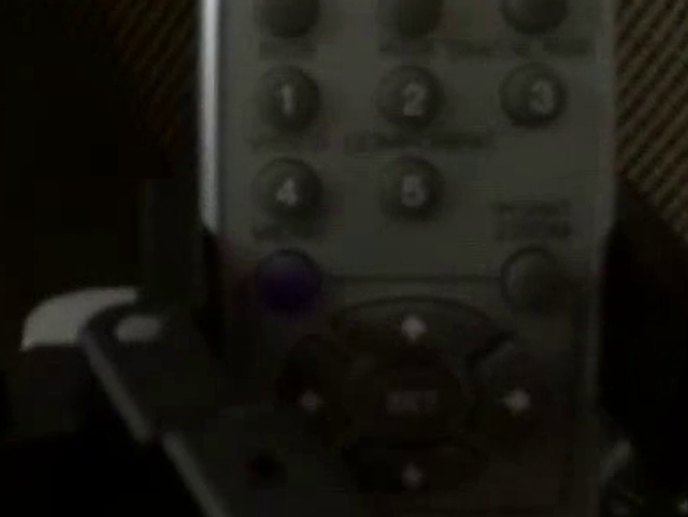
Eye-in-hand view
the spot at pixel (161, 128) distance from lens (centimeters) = 40.0
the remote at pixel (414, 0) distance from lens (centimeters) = 14.9
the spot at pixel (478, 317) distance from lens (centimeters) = 15.6
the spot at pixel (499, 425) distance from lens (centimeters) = 15.8
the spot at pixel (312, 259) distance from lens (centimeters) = 15.2
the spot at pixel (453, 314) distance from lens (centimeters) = 15.5
